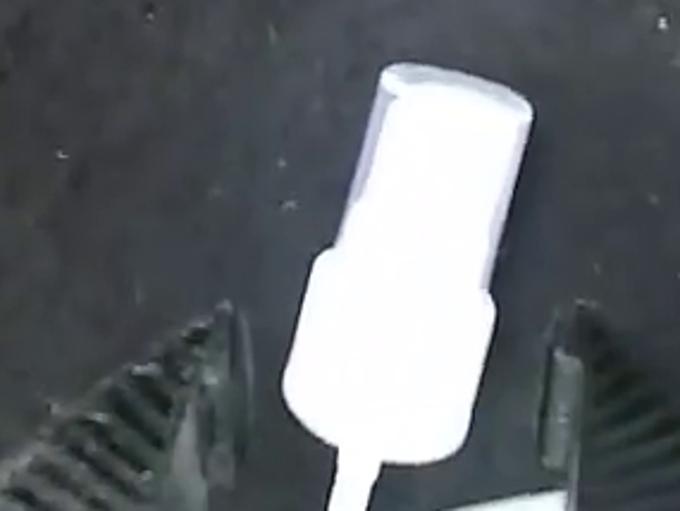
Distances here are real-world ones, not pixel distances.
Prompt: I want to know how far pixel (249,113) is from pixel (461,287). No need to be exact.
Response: Just about 3 cm.

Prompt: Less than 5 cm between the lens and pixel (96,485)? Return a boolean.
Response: False

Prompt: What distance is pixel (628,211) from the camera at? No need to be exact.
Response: The camera is 14 cm from pixel (628,211).

